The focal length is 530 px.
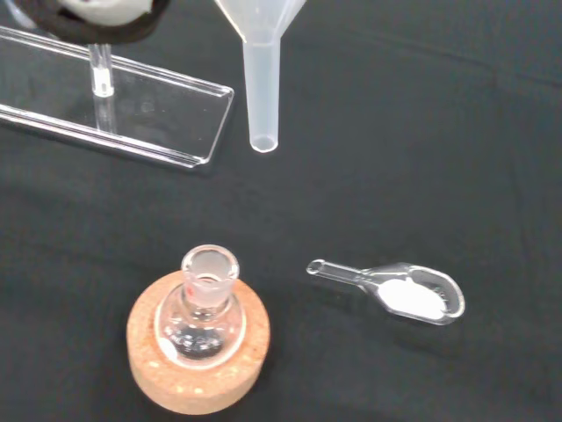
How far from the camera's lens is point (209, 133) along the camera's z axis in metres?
0.443

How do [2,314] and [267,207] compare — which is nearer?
[2,314]

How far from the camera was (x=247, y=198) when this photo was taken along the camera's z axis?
40.9 centimetres

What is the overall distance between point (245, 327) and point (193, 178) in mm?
149

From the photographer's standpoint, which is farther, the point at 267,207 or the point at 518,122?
the point at 518,122

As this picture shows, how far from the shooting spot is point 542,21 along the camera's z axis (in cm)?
68.8

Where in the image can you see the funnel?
(260, 70)

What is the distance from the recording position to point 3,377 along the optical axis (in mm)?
295

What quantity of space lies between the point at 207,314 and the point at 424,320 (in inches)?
6.49

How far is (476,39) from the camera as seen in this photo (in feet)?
2.057

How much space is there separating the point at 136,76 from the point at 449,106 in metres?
0.299

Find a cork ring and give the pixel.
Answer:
(198,352)

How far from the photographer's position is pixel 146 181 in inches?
15.78

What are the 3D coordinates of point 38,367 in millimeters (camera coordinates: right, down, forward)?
(-137, 87, 302)

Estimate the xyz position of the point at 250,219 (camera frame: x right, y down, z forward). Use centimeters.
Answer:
(-2.4, 0.6, 39.7)

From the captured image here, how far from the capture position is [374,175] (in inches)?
17.79

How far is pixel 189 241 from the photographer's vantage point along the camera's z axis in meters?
0.374

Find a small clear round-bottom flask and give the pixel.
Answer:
[205,309]

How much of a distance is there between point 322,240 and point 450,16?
0.398 m

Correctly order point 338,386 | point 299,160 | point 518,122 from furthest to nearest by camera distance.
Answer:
point 518,122, point 299,160, point 338,386
